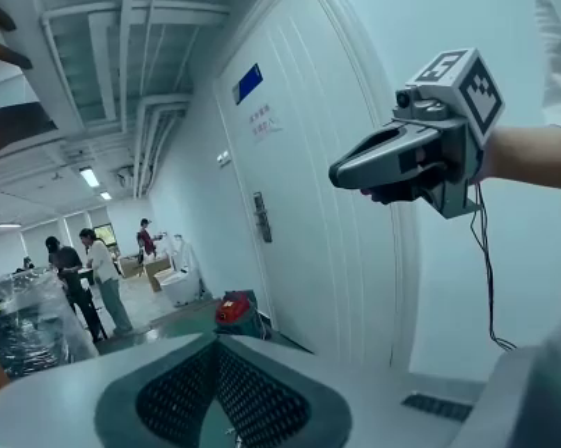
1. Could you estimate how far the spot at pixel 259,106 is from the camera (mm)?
1143 mm
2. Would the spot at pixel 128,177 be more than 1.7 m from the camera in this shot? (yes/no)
yes
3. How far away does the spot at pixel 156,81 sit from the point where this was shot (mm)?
1525 mm
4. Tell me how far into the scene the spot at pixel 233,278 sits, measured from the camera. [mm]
2170 mm
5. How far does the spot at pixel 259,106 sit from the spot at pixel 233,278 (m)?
1.682 m
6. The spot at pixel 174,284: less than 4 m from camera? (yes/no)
yes
